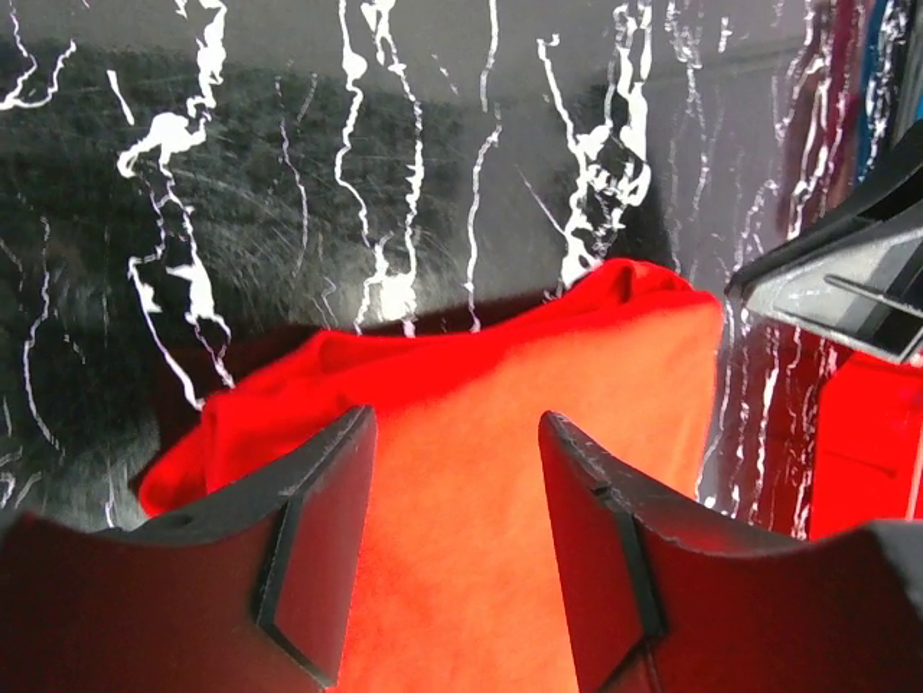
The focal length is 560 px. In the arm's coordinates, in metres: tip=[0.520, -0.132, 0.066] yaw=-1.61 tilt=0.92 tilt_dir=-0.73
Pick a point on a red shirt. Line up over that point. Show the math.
Red shirt: pixel (476, 435)
Going straight down, the gripper lands at: (413, 407)
Offset right in the picture: about 0.025 m
Offset up in the picture: about -0.013 m
Picture right, in the arm's axes = (cos(yaw), sin(yaw)) = (cos(-1.61), sin(-1.61)) = (-0.039, -0.999)
Picture up, in the arm's axes = (-sin(yaw), cos(yaw)) = (0.999, -0.039)
Move = offset right * picture right + offset up * picture up = 0.025 * (-0.039, -0.999) + (-0.013) * (0.999, -0.039) = (-0.014, -0.024) m
Goal = tip + move = (0.520, -0.132) + (-0.014, -0.024) = (0.506, -0.156) m
Distance to move = sqrt((-0.014)^2 + (-0.024)^2) = 0.028 m
Lined up before the move (within 0.02 m)? 0.028 >= 0.02, so no
